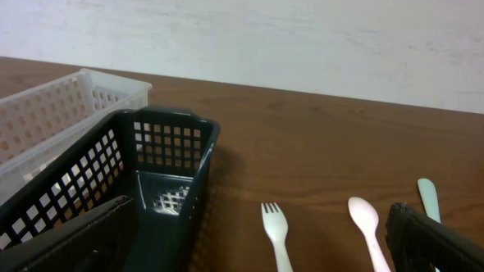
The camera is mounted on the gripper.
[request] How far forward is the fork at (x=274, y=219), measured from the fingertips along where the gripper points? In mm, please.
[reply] 148 millimetres
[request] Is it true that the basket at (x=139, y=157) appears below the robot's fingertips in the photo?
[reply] no
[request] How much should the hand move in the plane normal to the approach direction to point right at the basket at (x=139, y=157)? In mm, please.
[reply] left 151 millimetres, down 105 millimetres
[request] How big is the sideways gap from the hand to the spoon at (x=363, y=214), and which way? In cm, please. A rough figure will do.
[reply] right 12 centimetres
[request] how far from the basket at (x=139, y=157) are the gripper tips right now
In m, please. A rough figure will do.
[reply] 0.28 metres
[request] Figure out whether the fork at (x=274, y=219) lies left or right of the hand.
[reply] right
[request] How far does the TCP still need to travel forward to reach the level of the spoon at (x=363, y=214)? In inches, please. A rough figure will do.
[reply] 7 inches
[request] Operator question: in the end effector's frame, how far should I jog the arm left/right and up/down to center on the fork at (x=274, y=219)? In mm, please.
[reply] right 15 millimetres, down 145 millimetres
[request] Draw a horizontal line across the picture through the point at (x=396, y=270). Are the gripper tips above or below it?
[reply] above
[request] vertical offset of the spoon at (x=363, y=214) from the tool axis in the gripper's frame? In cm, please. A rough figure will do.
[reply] down 15 centimetres
